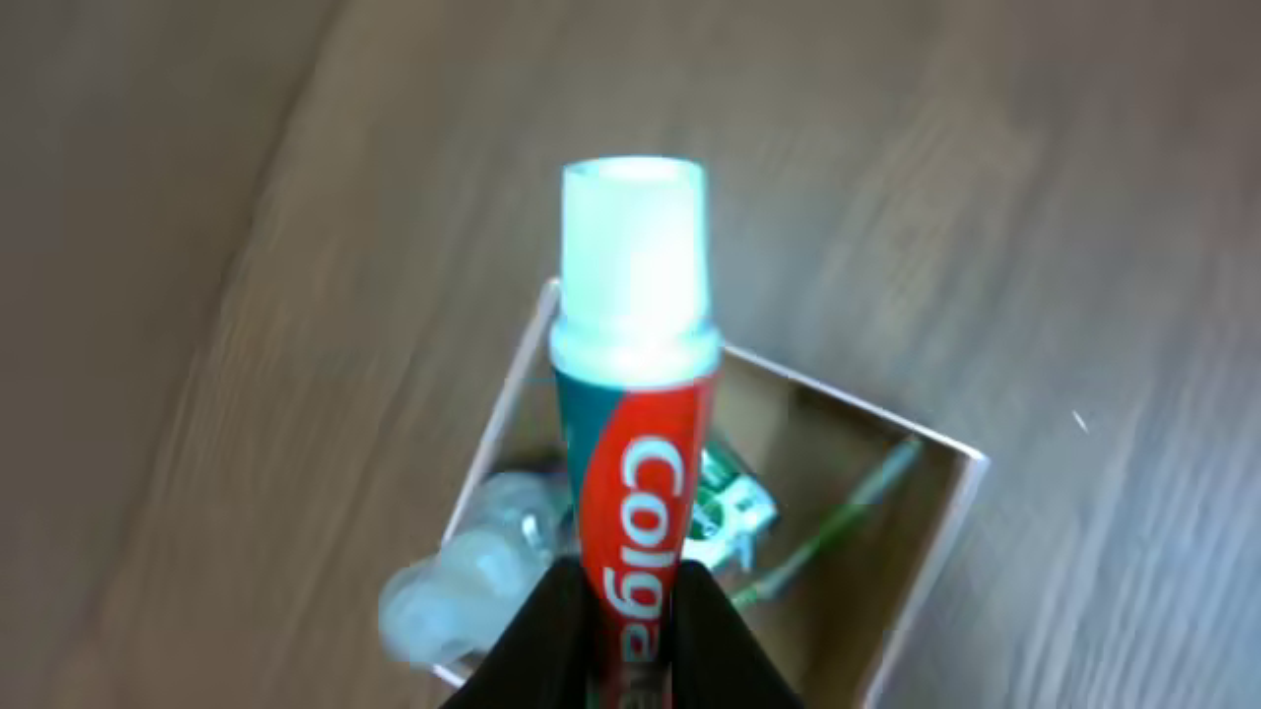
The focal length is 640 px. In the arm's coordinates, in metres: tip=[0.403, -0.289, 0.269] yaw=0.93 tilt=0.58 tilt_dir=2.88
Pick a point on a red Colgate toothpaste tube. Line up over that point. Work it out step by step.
Red Colgate toothpaste tube: pixel (635, 434)
Going straight down, the gripper lands at: (627, 582)
Offset right in the picture ~ 0.008 m
Offset up in the picture ~ 0.023 m
Picture right, in the arm's axes = (cos(yaw), sin(yaw)) = (cos(0.93), sin(0.93)) = (0.598, 0.802)
Picture up, in the arm's axes = (-sin(yaw), cos(yaw)) = (-0.802, 0.598)
Move = offset right * picture right + offset up * picture up = 0.008 * (0.598, 0.802) + 0.023 * (-0.802, 0.598) = (-0.014, 0.020) m
Goal = tip + move = (0.403, -0.289) + (-0.014, 0.020) = (0.389, -0.269) m
Length of the move = sqrt((-0.014)**2 + 0.020**2) = 0.024 m
Lined up to begin with (within 0.02 m)? 0.024 >= 0.02, so no
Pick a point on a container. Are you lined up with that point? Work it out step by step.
Container: pixel (942, 516)
Going straight down, the gripper lands at: (627, 582)
Offset right in the picture ~ 0.103 m
Offset up in the picture ~ -0.031 m (as if seen from straight overhead; perspective puts the point's pixel above the landing spot)
Picture right, in the arm's axes = (cos(yaw), sin(yaw)) = (cos(0.93), sin(0.93)) = (0.598, 0.802)
Picture up, in the arm's axes = (-sin(yaw), cos(yaw)) = (-0.802, 0.598)
Move = offset right * picture right + offset up * picture up = 0.103 * (0.598, 0.802) + (-0.031) * (-0.802, 0.598) = (0.086, 0.064) m
Goal = tip + move = (0.403, -0.289) + (0.086, 0.064) = (0.489, -0.225) m
Length of the move = sqrt(0.086**2 + 0.064**2) = 0.107 m
Lined up (within 0.02 m)? 0.107 >= 0.02, so no
